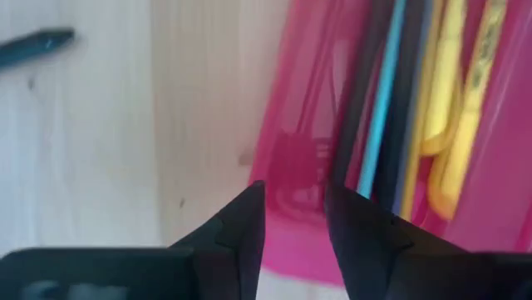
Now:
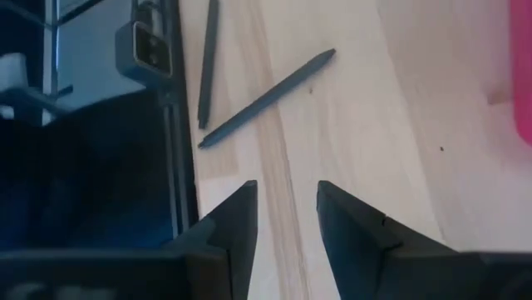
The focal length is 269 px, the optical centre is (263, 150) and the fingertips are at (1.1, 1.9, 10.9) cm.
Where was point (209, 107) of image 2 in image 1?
out of view
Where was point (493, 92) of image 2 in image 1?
[244, 153]
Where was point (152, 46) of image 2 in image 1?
out of view
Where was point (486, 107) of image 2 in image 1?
[237, 167]
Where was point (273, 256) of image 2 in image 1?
out of view
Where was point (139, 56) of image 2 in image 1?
out of view
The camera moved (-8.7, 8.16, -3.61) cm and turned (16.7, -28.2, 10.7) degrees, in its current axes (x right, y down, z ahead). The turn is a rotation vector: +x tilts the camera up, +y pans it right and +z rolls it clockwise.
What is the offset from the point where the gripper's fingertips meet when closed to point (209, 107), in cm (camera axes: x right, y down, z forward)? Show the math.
Same point in image 1: out of view, so can't triangulate
Depth by eye ≈ 26.4 cm
Right of the camera = (x - centre x) × depth / focal length = (209 - 263) × 26.4 / 269 = -5.3 cm
Down from the camera = (y - centre y) × depth / focal length = (107 - 150) × 26.4 / 269 = -4.2 cm
Offset = (right, down, depth) - fingertips = (-5.3, -4.2, 26.4) - (1.1, 1.9, 10.9) = (-6.4, -6.1, 15.5) cm
Between the fingers? no
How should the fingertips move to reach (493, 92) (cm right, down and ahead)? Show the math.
Same point in image 1: (244, 153)
Lens distortion: small
Without the rotation = (244, 153) rotated by (-16.7, 28.2, -10.7) degrees = (396, 230)
Disparity in y = 230 - 92 = 138 px
Pixels from centre = 230 - 150 = 80 px
Depth = (focal length × move down - pixels from centre × move ahead) / disparity = (269 × 8.16 - 80 × (-3.61)) / 138 = (2195.04 - (-288.8)) / 138 = 2483.84 / 138 = 18.0 cm
Right of the camera ≈ 15.6 cm
Down from the camera ≈ -4.0 cm
Offset = (right, down, depth) - fingertips = (15.6, -4.0, 18.0) - (1.1, 1.9, 10.9) = (14.5, -5.9, 7.1) cm
Between the fingers? no
